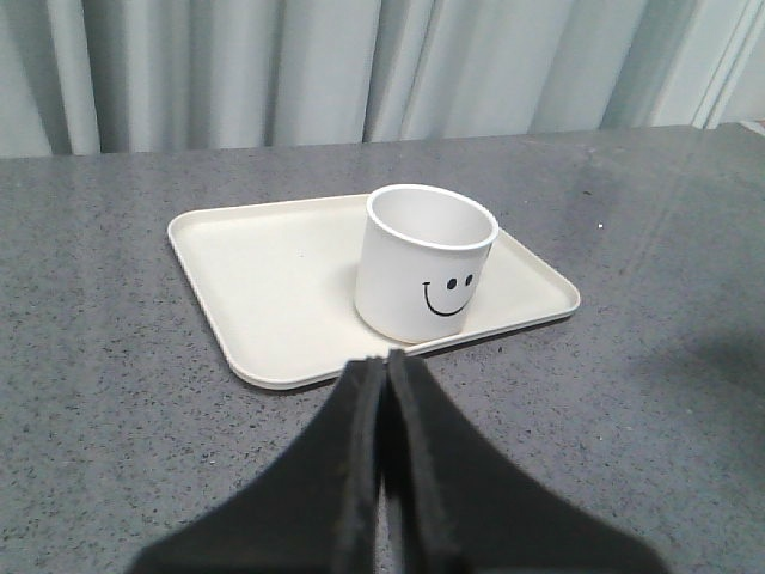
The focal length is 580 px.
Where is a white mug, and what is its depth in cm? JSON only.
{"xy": [423, 301], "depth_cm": 39.4}
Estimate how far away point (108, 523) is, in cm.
27.8
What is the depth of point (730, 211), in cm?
77.4
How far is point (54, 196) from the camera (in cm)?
51.4
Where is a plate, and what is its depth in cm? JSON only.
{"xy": [269, 268], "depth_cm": 47.5}
